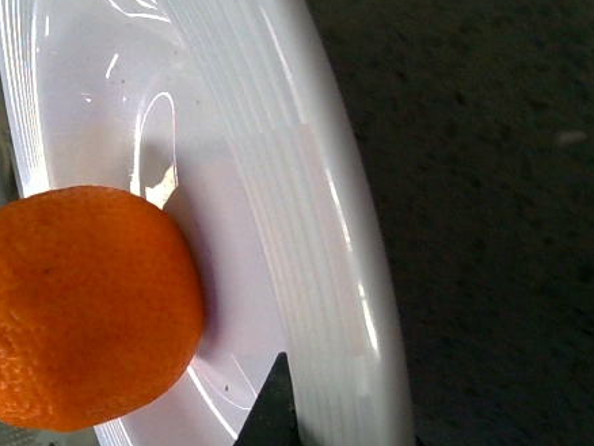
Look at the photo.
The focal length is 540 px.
What distance is the spot at pixel 579,161 from the camera at? In millimetres, please. Tell me briefly.
I'd estimate 90 mm.
How far off is the spot at pixel 579,161 from the spot at pixel 144,186? In millimetres, please. Tell me briefly.
They're about 133 mm apart.
Would the spot at pixel 290,182 be farther from the viewpoint than the spot at pixel 67,347? (Y/N)
N
the depth at the spot at pixel 53,8? In millimetres, please. Tell me briefly.
I'd estimate 156 mm.
Quick one: the spot at pixel 80,172 nearer the lens than the spot at pixel 217,298? (Y/N)
N
